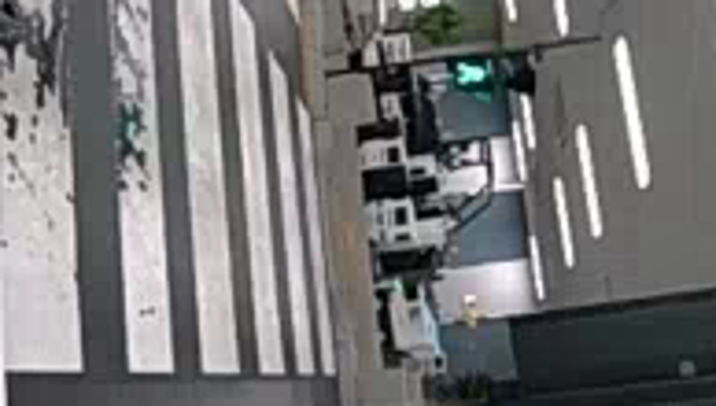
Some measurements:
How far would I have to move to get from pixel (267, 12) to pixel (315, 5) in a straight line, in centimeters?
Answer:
Just about 108.7 centimeters.
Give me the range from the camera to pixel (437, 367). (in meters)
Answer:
Close to 6.436 meters.
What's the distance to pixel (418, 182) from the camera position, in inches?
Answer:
Somewhere near 261.3 inches.
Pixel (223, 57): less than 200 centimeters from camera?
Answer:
No
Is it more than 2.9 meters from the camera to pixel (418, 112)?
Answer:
Yes
